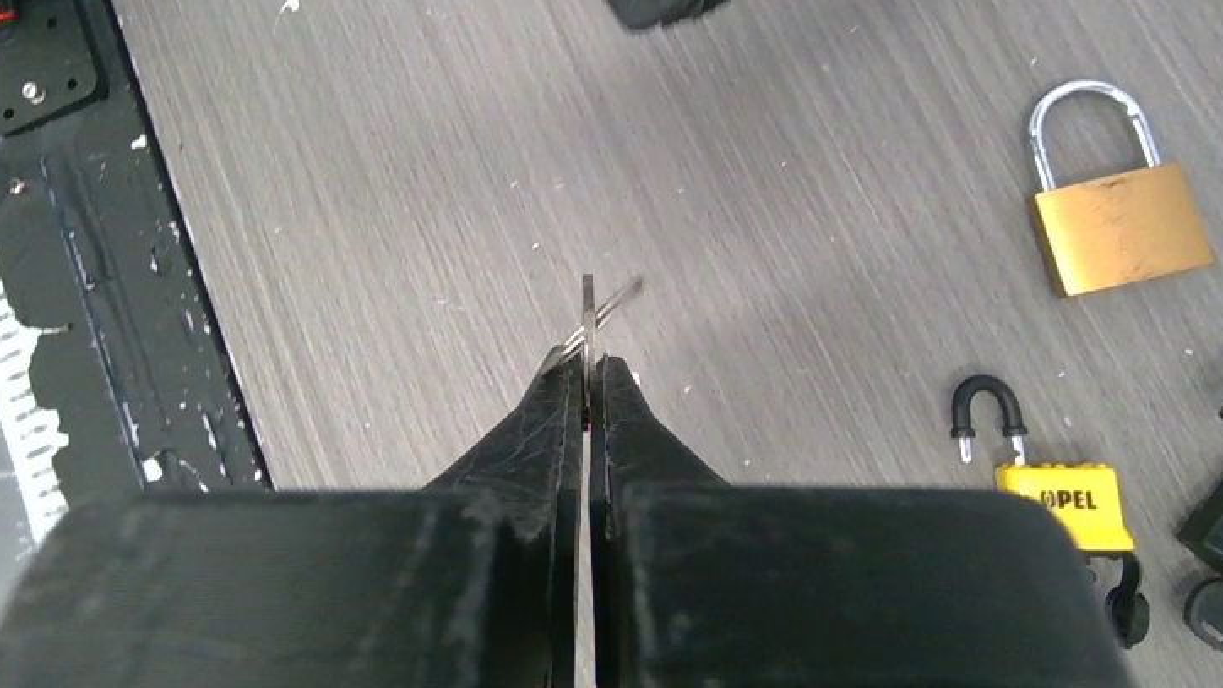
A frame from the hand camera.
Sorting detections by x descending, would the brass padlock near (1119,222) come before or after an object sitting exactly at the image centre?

before

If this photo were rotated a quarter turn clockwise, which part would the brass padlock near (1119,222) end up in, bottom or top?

bottom

